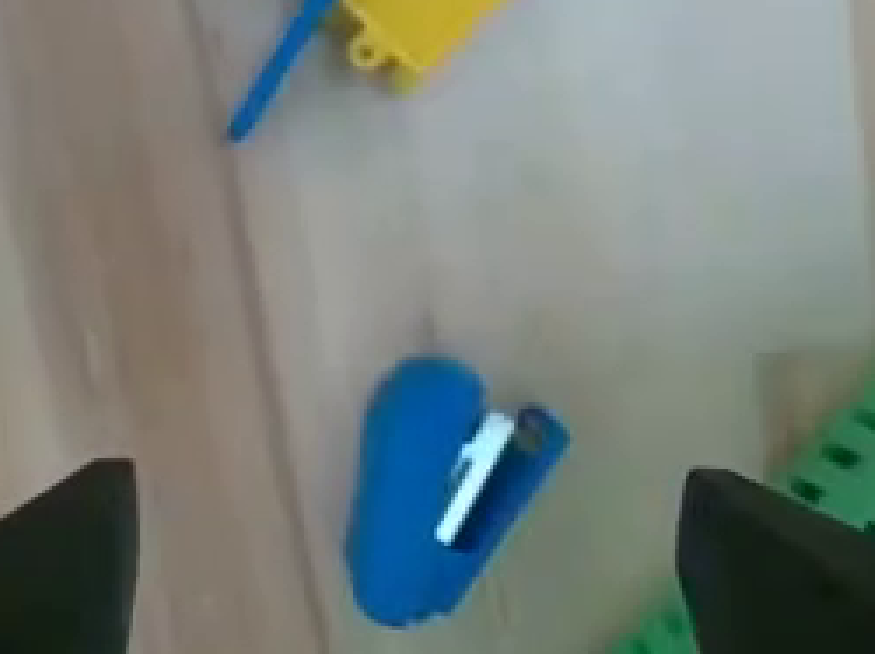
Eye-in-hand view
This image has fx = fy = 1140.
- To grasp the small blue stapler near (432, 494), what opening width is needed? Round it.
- About 1 in.
